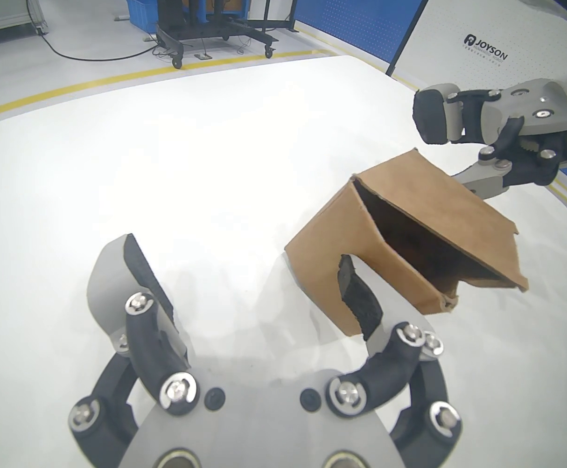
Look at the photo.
By my estimate, the black wheeled stand @ x=213, y=24 is 1.917 m from the camera.
The blue crate @ x=140, y=10 is at a depth of 1.854 m.
The spot at x=362, y=178 has a depth from the camera of 0.119 m.
